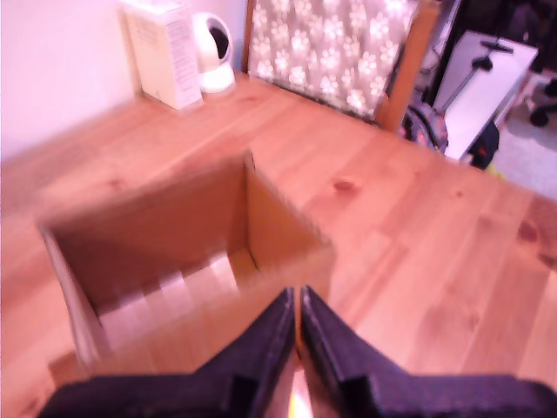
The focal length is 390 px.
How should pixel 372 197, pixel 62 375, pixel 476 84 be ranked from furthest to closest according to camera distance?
pixel 476 84 > pixel 372 197 > pixel 62 375

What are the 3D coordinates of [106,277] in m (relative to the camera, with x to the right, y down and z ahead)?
(-0.151, 0.056, 0.341)

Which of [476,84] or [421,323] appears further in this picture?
[476,84]

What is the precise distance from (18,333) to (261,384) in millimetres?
379

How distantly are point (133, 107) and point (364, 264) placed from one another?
47.7 cm

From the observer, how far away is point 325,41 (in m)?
0.689

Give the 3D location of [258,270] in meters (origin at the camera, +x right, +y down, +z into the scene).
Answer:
(-0.023, 0.060, 0.408)

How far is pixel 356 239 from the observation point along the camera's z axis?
0.456 metres

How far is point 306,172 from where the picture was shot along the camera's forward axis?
54.7 cm

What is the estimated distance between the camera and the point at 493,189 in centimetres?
52.7

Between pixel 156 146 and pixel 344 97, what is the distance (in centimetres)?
34.7

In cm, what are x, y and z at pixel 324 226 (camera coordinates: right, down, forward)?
(5.2, 1.7, 46.9)

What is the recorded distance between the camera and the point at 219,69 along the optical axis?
715 millimetres

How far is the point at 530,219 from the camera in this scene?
487 mm

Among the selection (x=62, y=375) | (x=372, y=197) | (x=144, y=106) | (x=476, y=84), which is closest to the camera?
(x=62, y=375)

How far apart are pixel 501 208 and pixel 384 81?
0.288m

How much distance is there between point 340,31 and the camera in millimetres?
663

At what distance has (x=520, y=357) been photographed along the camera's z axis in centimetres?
35.6

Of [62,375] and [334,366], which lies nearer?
[334,366]

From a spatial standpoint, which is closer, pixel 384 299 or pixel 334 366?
pixel 334 366

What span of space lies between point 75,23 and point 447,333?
61.9 cm

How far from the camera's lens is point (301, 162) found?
56.7 cm

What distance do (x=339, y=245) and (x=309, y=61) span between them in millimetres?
422
